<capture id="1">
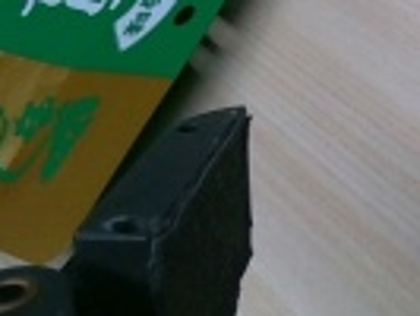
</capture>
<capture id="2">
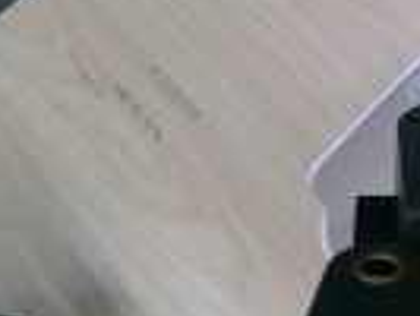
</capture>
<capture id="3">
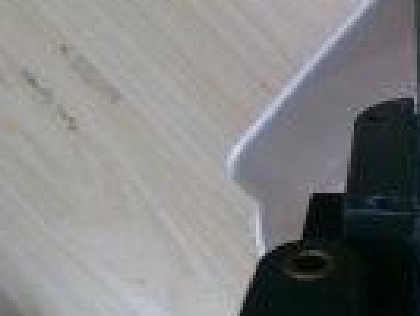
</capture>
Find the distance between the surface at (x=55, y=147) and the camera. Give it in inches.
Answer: Roughly 15.1 inches.
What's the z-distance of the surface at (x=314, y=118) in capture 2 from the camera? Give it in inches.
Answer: Somewhere near 15.8 inches.
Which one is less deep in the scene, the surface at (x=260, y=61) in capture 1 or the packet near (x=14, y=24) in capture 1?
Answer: The surface at (x=260, y=61) in capture 1, by the look of it.
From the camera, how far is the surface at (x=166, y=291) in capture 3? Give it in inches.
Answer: Somewhere near 13.4 inches.
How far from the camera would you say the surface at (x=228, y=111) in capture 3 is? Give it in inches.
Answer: Somewhere near 13.7 inches.
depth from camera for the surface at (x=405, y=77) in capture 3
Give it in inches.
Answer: Depth: 11.3 inches.
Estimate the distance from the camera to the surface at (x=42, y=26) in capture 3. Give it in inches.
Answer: 16.0 inches or so.
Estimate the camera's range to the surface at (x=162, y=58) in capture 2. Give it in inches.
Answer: Somewhere near 17.8 inches.
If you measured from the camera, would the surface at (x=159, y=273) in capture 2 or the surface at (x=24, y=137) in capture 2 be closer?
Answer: The surface at (x=159, y=273) in capture 2, by the look of it.
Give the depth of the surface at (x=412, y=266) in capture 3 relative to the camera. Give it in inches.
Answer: The camera is 2.9 inches from the surface at (x=412, y=266) in capture 3.
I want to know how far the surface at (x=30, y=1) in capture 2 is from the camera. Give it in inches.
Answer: Somewhere near 20.0 inches.
